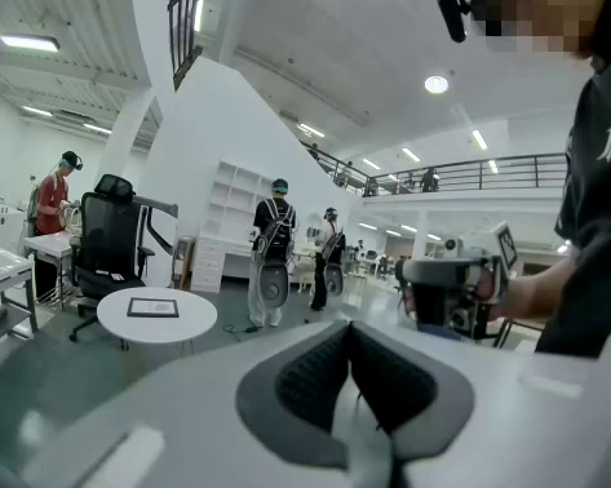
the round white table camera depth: 0.72 metres
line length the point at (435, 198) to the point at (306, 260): 3.41 metres
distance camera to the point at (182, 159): 2.63 metres
